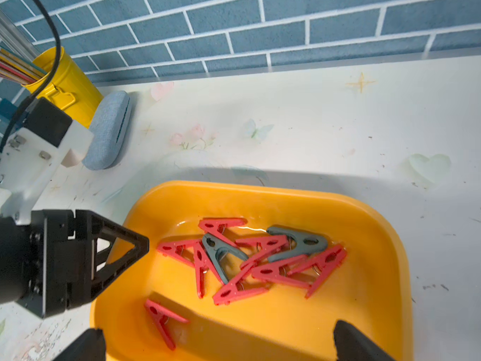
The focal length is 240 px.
From the fingertips, the distance to the red clothespin located at (160, 314) comes to 7 in.
